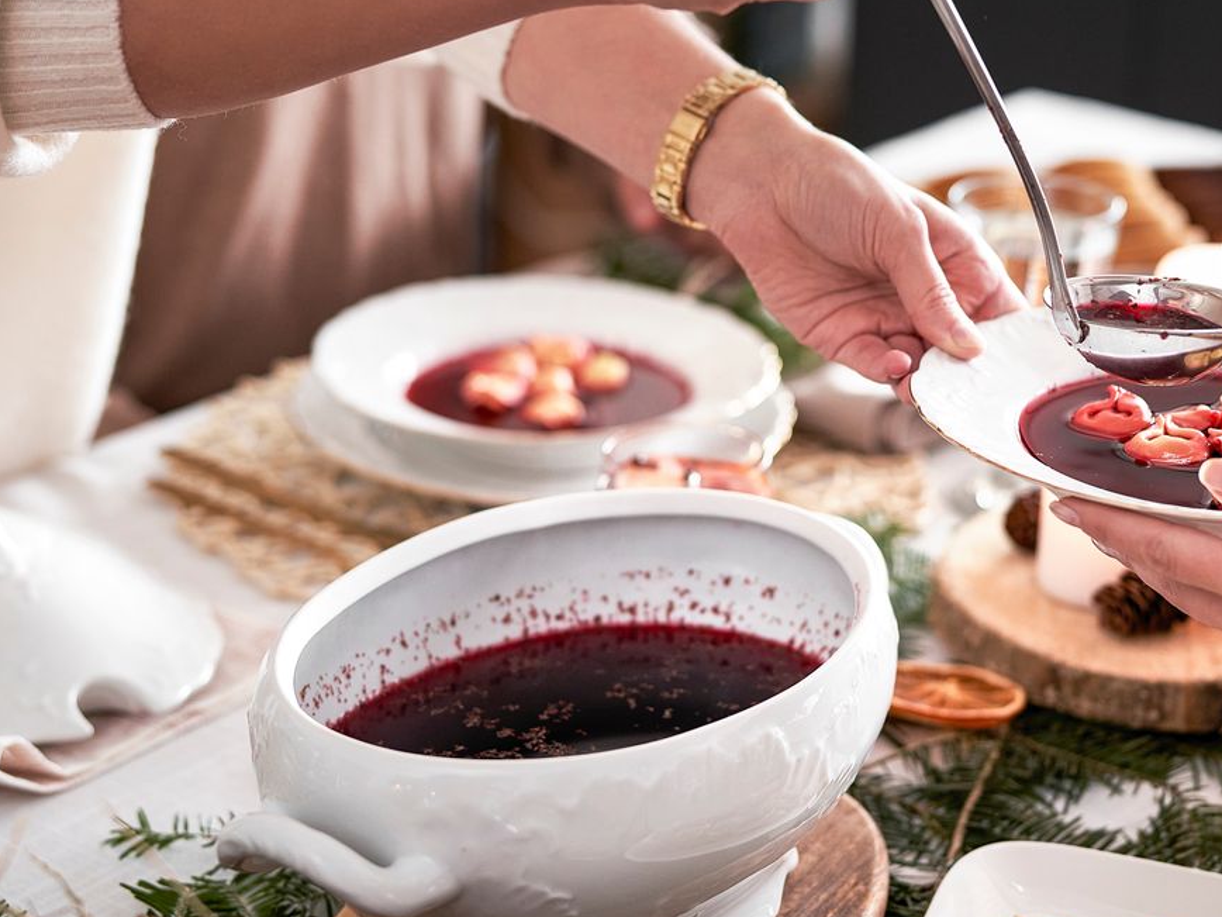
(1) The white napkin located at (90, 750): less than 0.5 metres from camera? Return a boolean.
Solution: false
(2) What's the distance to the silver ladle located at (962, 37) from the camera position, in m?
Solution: roughly 1.166 metres
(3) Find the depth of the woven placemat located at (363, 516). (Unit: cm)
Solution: roughly 145.8 centimetres
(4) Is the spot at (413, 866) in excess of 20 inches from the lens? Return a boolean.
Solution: true
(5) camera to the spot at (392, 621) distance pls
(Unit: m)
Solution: roughly 1.128 metres
